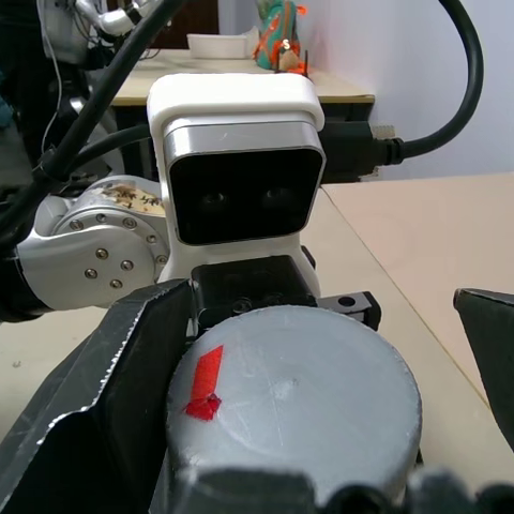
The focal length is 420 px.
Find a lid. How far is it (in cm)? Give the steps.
Position in the image: (291, 403)
Edge pixels: (176, 371), (420, 429)
Span in the image = √((420 - 176)² + (429 - 371)²) = 251 px
Real span ≈ 4.6 cm
Depth = focal length · real span / span in the image = 420 · 4.6 / 251 = 7.7 cm
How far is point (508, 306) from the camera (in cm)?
8.2
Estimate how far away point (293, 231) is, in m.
0.14
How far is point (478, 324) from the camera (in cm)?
9.3
